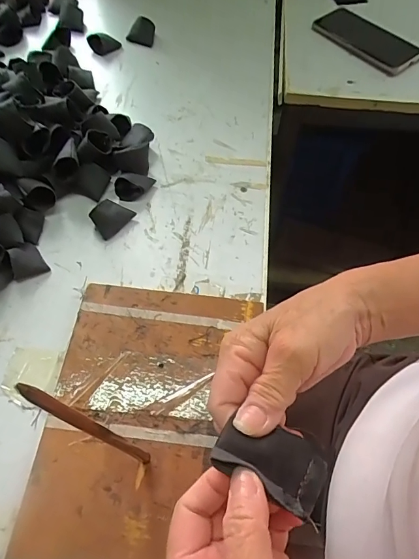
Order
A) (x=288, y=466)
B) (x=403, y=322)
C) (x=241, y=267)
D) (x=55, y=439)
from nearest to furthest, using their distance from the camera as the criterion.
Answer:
(x=288, y=466) < (x=403, y=322) < (x=55, y=439) < (x=241, y=267)

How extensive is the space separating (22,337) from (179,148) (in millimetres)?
294

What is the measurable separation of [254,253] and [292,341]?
0.748ft

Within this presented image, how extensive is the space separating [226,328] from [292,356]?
170 mm

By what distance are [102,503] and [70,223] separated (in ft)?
0.941

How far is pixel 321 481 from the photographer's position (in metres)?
0.200

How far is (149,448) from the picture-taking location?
332 mm

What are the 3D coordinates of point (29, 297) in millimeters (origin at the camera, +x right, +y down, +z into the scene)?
(-184, 18, 414)

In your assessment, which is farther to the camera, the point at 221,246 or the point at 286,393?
the point at 221,246

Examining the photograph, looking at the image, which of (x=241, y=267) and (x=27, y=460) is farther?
(x=241, y=267)

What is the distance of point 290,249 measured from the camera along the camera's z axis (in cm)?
107.8

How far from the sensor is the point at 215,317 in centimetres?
39.2

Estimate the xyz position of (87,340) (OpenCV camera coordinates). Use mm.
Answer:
(-114, 57, 379)

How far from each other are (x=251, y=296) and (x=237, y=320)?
0.038 m

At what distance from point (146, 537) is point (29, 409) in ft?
0.485

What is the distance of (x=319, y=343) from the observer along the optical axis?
0.731 feet

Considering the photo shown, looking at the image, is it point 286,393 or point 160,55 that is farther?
point 160,55

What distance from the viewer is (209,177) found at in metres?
0.497

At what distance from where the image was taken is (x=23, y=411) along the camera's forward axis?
1.171ft

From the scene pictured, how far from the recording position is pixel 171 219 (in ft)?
1.519

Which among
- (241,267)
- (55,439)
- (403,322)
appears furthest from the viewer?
(241,267)

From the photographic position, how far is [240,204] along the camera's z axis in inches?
18.69

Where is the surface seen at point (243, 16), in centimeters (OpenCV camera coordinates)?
(6.0, -46.8, 72.2)
